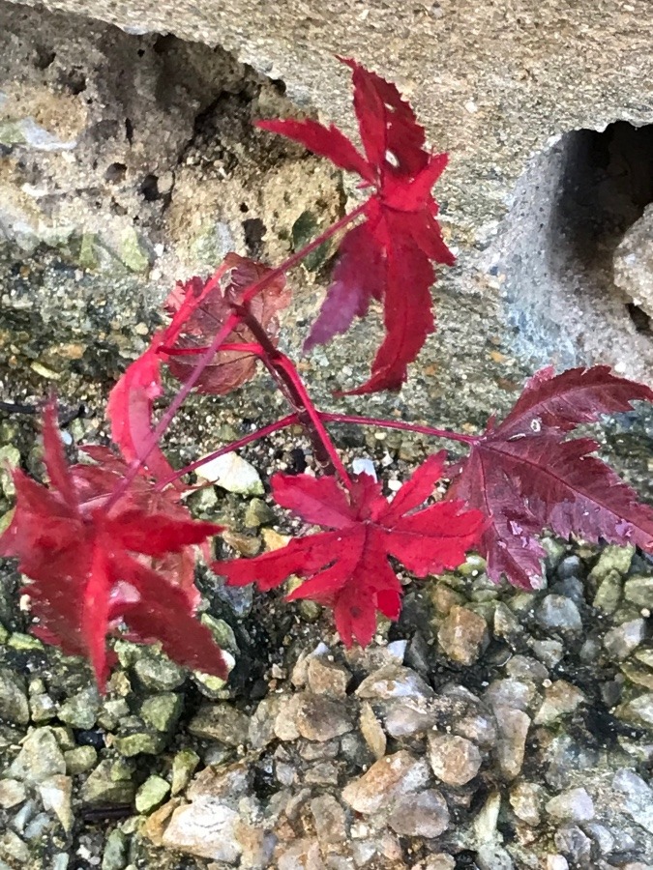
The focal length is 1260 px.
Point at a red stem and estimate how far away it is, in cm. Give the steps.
Location: (400, 425)
Endpoints: (318, 412), (479, 439)
Span in pixels = sqrt((479 - 318)^2 + (439 - 412)^2) = 163 px
True span: about 2.8 cm
Depth = focal length * true span / span in pixels = 1260 * 2.8 / 163 = 21.6 cm
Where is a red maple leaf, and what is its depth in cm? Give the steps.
Location: (385, 227)
Endpoints: (368, 71), (394, 387)
Span in pixels = sqrt((394 - 368)^2 + (387 - 71)^2) = 317 px
True span: about 4.4 cm
Depth = focal length * true span / span in pixels = 1260 * 4.4 / 317 = 17.5 cm
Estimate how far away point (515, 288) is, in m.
0.241
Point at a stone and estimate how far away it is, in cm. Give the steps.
Location: (386, 782)
Endpoints: (345, 802), (425, 762)
Span in pixels = sqrt((425 - 345)^2 + (802 - 762)^2) = 89 px
True span: about 1.6 cm
Depth = focal length * true span / span in pixels = 1260 * 1.6 / 89 = 22.7 cm
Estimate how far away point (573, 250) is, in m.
0.261
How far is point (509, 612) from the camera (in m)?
0.250
